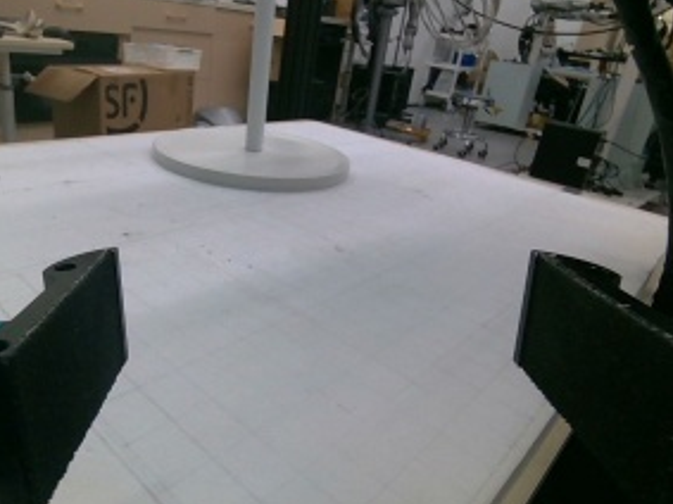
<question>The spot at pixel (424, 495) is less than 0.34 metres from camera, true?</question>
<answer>Yes.</answer>
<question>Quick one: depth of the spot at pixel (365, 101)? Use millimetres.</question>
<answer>3819 millimetres.</answer>
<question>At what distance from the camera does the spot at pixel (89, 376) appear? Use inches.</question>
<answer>3.1 inches.</answer>
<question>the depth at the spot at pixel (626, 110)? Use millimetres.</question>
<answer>3214 millimetres.</answer>
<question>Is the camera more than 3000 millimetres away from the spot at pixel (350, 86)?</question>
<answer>Yes.</answer>
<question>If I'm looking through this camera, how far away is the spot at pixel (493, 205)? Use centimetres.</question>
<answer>54.0 centimetres.</answer>
